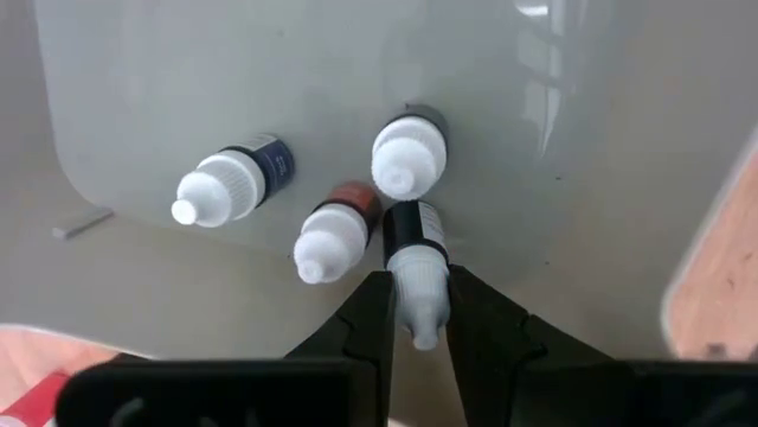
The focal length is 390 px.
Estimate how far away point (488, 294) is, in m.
0.09
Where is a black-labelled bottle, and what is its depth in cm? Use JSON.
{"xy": [417, 260], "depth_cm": 9.7}
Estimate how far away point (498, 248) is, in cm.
12.7
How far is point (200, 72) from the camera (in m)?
0.12
